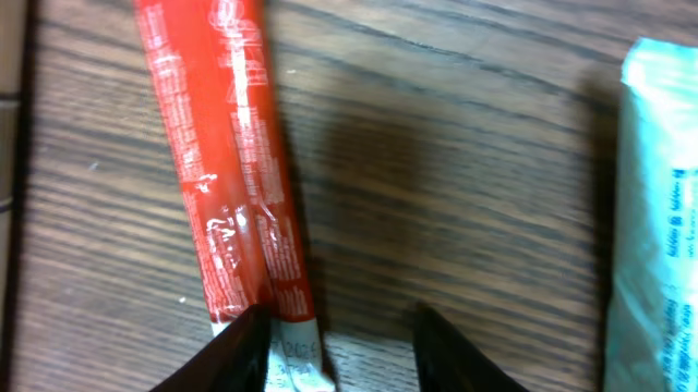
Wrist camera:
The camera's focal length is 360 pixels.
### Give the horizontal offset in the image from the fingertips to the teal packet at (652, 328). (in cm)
right: 6.4

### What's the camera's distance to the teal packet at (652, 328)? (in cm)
7.3

